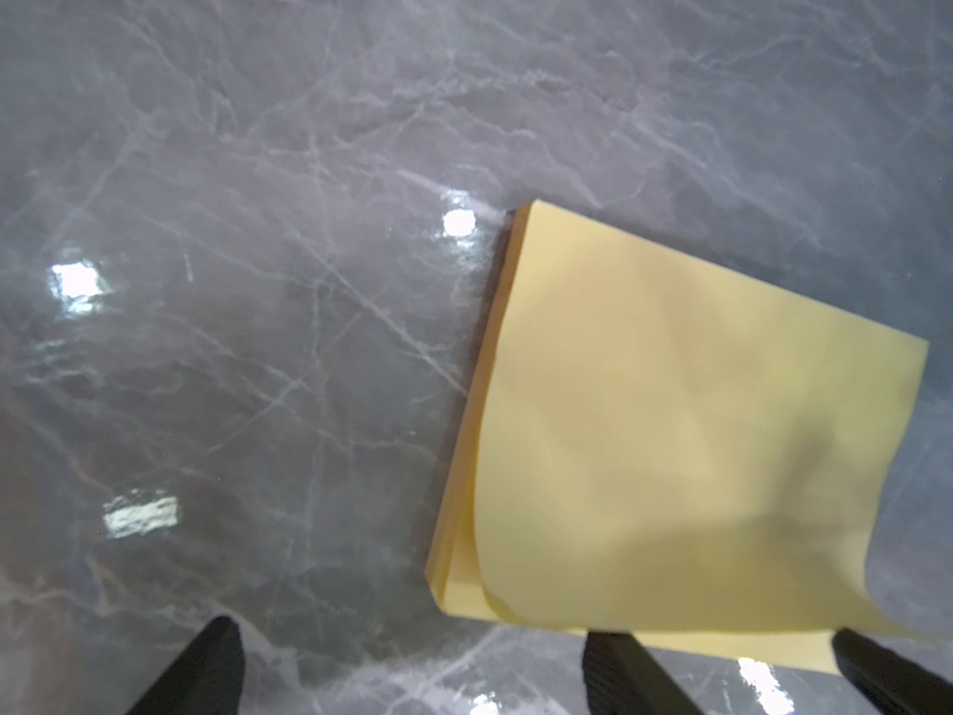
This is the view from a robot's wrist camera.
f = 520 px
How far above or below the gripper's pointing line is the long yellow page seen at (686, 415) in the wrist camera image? Up by 2.8 cm
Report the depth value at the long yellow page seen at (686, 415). 10.8 cm
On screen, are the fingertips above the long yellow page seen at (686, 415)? No
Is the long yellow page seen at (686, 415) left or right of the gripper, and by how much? Right by 5.7 cm
